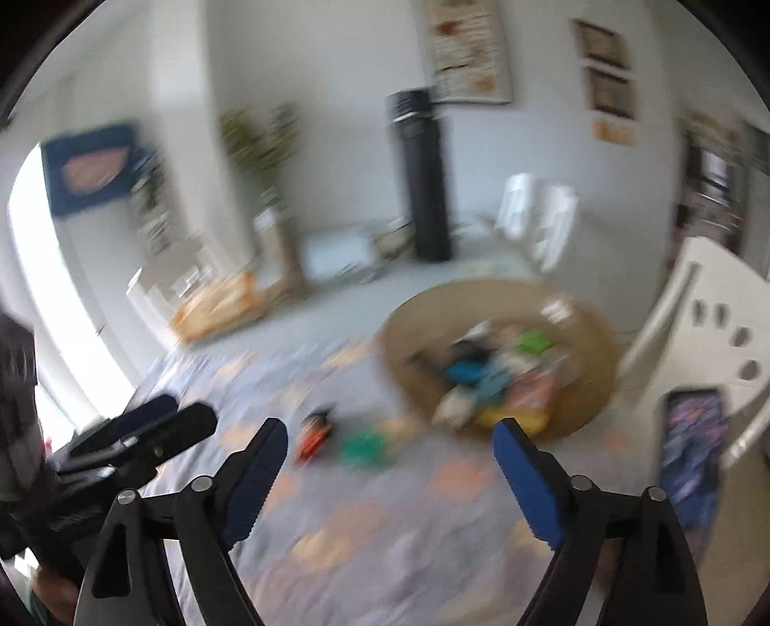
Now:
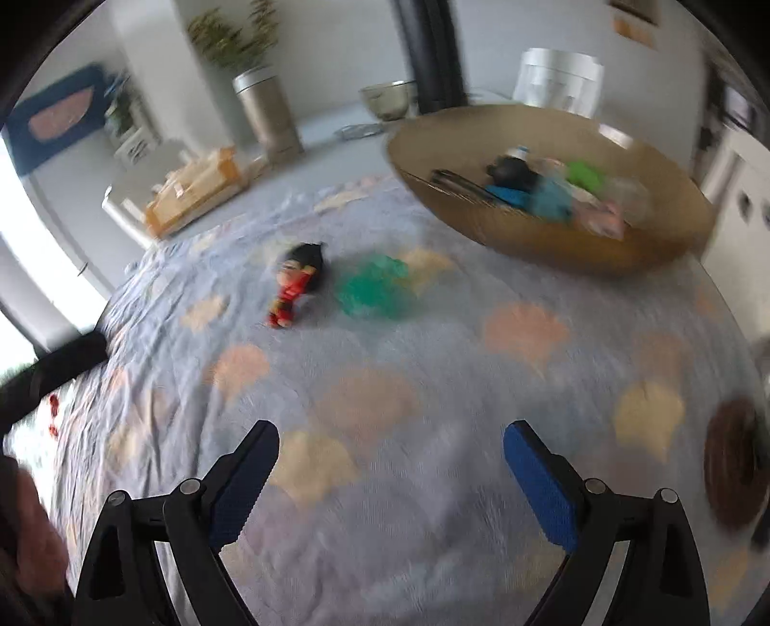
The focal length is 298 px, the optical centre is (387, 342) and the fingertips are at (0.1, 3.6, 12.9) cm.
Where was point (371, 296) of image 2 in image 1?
[365, 452]
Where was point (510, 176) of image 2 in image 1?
[468, 356]
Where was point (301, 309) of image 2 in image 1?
[318, 454]
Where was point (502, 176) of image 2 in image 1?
[461, 357]
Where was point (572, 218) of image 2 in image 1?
[506, 396]
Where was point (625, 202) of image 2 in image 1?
[559, 367]
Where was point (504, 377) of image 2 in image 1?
[442, 507]
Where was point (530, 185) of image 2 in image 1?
[482, 364]
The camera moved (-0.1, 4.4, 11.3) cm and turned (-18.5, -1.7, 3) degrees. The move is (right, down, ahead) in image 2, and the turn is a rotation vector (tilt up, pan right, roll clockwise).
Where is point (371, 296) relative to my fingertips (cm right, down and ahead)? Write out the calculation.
Match in image 1: (365, 452)
Lens distortion: too large to triangulate
Depth ≈ 18.1 cm
Right of the camera = (x - centre x) × depth / focal length = (371 - 387) × 18.1 / 298 = -1.0 cm
Down from the camera = (y - centre y) × depth / focal length = (296 - 342) × 18.1 / 298 = -2.8 cm
Offset = (right, down, depth) - fingertips = (-1.0, -2.8, 18.1) - (0.1, 3.6, 12.9) = (-1.1, -6.4, 5.2) cm
Between the fingers? no
